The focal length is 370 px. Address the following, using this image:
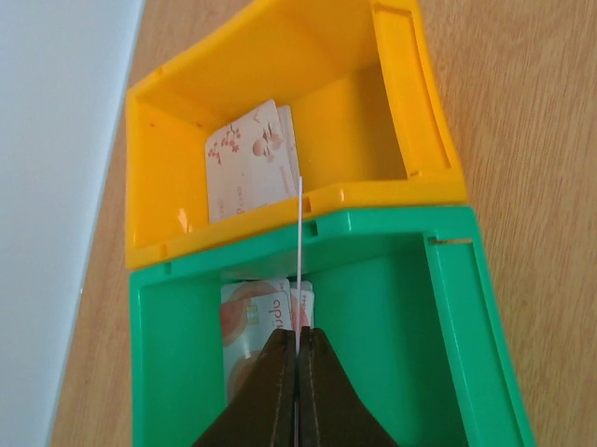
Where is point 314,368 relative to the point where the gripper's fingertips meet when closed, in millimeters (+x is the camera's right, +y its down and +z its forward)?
(3, -6, -27)

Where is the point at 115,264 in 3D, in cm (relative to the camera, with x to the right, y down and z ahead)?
(-17.5, 4.3, 35.3)

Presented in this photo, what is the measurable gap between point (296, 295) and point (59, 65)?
1.115ft

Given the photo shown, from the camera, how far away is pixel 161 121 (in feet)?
0.791

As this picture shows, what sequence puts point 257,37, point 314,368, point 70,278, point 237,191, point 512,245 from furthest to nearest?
point 70,278 > point 237,191 > point 257,37 > point 512,245 > point 314,368

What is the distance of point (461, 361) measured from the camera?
0.455ft

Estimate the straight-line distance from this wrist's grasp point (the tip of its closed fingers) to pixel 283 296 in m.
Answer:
0.116

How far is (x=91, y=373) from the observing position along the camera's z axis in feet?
1.148

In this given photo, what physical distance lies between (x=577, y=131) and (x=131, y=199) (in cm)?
23.3

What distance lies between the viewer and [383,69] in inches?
6.83

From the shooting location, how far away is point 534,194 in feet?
0.569

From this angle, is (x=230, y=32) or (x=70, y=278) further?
(x=70, y=278)

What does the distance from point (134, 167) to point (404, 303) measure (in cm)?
17.5

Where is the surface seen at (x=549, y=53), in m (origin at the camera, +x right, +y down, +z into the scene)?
(0.125, -0.082, 0.178)

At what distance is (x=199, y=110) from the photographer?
25.4 centimetres

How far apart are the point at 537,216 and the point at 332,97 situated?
13.7 centimetres

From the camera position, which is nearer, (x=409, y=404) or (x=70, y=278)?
(x=409, y=404)

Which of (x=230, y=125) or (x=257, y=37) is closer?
(x=257, y=37)

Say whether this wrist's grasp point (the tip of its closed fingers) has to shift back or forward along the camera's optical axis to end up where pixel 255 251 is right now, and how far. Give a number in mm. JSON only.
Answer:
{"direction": "forward", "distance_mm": 65}

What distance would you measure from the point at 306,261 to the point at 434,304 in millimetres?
70

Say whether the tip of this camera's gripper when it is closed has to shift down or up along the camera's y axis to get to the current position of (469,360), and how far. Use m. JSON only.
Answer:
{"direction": "down", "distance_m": 0.020}

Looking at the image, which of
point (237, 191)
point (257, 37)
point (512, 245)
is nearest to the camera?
point (512, 245)

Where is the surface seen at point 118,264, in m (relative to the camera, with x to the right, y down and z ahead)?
(-0.171, 0.043, 0.350)

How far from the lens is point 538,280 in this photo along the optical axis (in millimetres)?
168

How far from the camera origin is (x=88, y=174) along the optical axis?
394 millimetres

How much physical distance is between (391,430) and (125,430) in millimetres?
241

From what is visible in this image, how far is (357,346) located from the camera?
207mm
